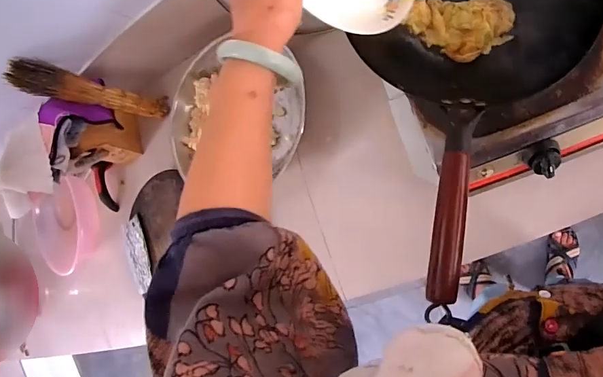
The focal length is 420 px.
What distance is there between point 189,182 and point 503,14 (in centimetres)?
40.9

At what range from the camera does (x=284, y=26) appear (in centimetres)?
32.0

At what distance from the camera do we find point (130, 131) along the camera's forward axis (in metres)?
1.007

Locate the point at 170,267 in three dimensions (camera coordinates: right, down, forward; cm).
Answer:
(-9.7, 5.6, 28.9)

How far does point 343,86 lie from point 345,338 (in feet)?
1.654

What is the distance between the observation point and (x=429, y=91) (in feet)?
1.435

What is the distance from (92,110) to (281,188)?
0.462 m

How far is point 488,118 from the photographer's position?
1.531ft

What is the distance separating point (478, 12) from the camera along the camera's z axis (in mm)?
439

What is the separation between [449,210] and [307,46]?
0.485 m

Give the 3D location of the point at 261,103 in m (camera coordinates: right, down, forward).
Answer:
(-0.033, -0.066, 0.328)

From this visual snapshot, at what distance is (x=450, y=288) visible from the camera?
37.5cm

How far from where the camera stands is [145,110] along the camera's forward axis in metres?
0.891

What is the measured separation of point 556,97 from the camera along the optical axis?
445mm

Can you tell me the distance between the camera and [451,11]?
1.549 feet

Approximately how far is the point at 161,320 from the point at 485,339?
0.901 feet

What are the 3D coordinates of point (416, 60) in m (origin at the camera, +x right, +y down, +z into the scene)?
(0.124, -0.143, 0.436)

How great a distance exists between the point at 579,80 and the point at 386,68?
0.252 meters
